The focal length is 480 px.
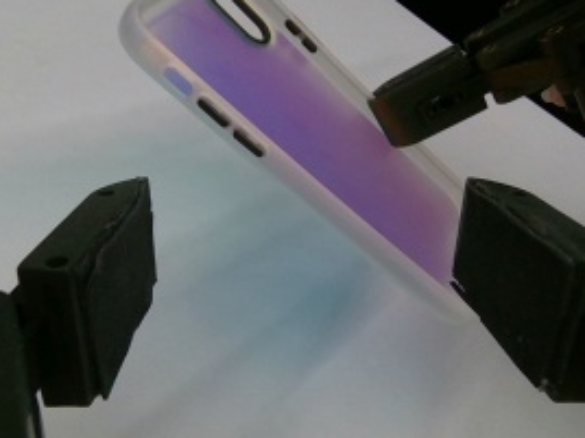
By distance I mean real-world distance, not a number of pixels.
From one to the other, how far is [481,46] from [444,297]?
96 mm

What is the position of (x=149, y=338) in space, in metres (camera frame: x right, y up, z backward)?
(-0.055, -0.046, -0.182)

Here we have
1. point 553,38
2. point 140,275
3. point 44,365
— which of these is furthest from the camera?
point 553,38

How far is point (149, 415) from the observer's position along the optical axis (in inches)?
6.48

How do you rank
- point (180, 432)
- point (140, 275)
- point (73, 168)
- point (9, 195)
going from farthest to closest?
point (73, 168) → point (9, 195) → point (180, 432) → point (140, 275)

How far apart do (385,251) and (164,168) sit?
134 mm

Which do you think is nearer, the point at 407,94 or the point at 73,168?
the point at 407,94

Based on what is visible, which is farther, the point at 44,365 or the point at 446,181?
the point at 446,181

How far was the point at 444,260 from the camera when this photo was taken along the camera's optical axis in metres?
0.176

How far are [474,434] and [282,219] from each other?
5.28 inches

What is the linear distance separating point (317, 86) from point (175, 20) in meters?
0.061

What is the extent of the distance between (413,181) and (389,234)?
0.045 metres

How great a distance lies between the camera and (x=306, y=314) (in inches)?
8.58

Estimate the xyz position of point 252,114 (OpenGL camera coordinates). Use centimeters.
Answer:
(-1.3, 3.4, -15.2)

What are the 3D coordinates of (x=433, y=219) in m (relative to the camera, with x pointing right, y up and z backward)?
(0.056, 0.000, -0.193)

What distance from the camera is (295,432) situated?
181mm

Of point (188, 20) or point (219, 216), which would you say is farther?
point (219, 216)

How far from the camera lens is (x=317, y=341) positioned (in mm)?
211

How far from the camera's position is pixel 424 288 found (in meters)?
0.160

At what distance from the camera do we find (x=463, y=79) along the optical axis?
173 mm

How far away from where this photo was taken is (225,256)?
22.2 cm

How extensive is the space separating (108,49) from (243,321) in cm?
19.4

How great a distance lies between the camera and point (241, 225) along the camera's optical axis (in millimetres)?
237
